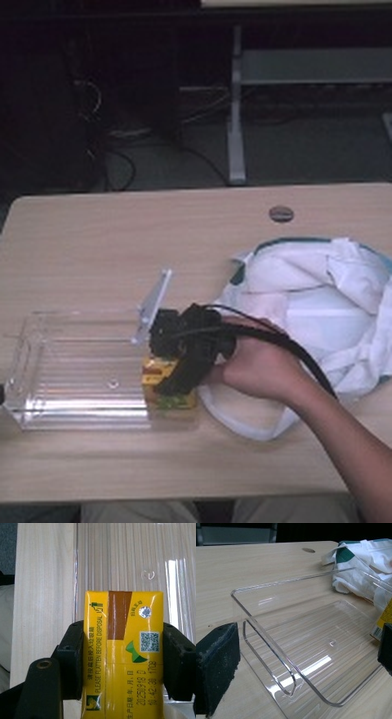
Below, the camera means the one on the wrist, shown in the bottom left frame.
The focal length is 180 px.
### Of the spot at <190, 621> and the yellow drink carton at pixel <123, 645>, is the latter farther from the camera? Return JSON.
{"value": false}

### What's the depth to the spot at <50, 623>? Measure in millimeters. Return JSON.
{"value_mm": 213}

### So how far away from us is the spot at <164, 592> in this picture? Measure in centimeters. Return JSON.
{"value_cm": 21.6}

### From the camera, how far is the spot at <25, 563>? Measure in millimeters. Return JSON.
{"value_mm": 227}

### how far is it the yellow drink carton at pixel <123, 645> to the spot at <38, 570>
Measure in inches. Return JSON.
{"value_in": 7.2}

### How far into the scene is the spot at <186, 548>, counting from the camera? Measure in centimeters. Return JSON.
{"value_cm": 22.5}

